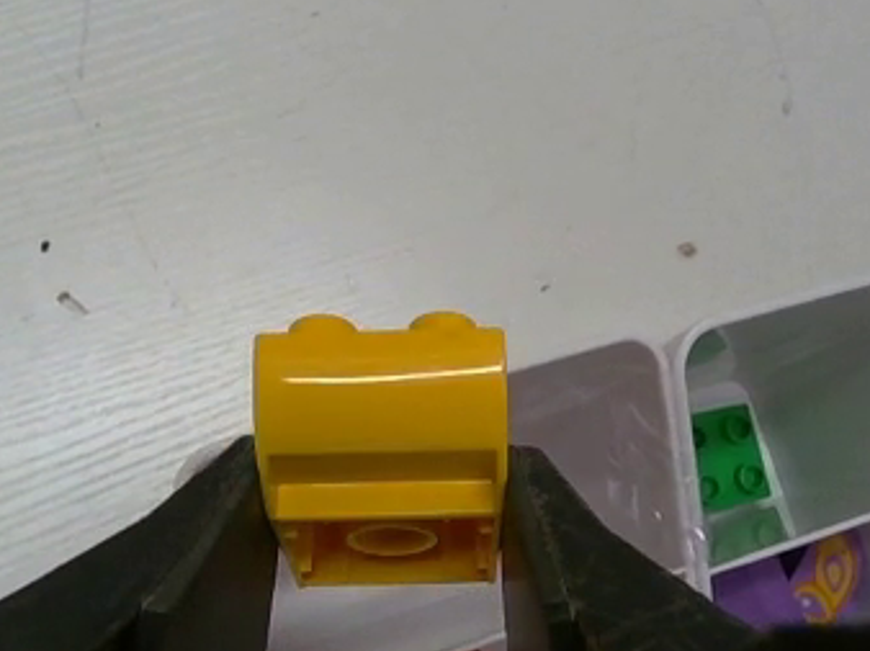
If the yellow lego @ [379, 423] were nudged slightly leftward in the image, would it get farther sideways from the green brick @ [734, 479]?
yes
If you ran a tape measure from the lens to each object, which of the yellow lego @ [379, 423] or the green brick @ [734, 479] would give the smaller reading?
the yellow lego
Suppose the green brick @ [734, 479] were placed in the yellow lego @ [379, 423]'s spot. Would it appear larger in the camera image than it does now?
yes
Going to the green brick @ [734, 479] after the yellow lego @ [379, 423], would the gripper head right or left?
right
